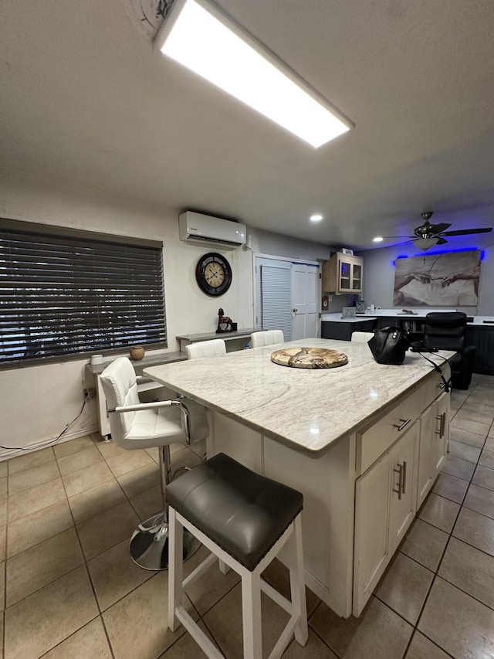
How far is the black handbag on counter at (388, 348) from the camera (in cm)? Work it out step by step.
Endpoints: (367, 343), (410, 343)
Real span ≈ 25.4 cm
Span in pixels = 410 - 367 = 43 px
Focal length ≈ 260 px
Distance from the camera = focal length · real span / span in pixels = 260 · 25.4 / 43 = 153.6 cm
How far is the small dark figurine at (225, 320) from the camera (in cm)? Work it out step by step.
Endpoints: (222, 308), (220, 333)
Real span ≈ 33.8 cm
Span in pixels = √((222 - 220)² + (333 - 308)²) = 25 px
Distance from the camera = focal length · real span / span in pixels = 260 · 33.8 / 25 = 351.5 cm
